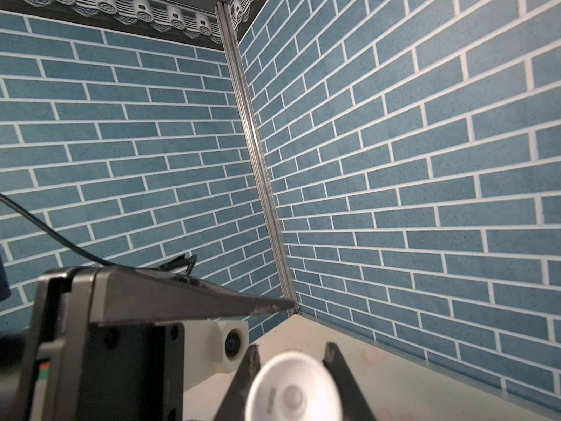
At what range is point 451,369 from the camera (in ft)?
1.454

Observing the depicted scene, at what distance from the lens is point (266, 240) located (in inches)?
31.80

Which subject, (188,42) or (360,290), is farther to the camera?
(188,42)

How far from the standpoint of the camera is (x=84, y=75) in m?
0.567

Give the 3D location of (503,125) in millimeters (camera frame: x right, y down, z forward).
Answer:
(306, -109, 318)

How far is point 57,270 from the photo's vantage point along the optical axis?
10.0cm

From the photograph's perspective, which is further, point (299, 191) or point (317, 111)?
point (299, 191)

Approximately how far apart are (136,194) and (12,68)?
0.300m

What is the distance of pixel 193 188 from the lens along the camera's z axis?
68.4 centimetres

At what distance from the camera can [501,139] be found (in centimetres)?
32.2

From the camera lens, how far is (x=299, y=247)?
75.2 cm

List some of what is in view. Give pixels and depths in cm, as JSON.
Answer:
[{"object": "white glue stick", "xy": [294, 392], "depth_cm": 7.9}]

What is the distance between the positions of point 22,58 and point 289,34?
55.9 cm

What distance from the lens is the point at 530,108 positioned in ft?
0.965

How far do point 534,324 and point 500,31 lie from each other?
0.387m

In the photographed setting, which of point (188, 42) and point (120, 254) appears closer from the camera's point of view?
point (120, 254)

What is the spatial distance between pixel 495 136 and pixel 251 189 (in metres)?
0.614

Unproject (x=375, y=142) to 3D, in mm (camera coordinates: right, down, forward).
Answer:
(192, -126, 475)
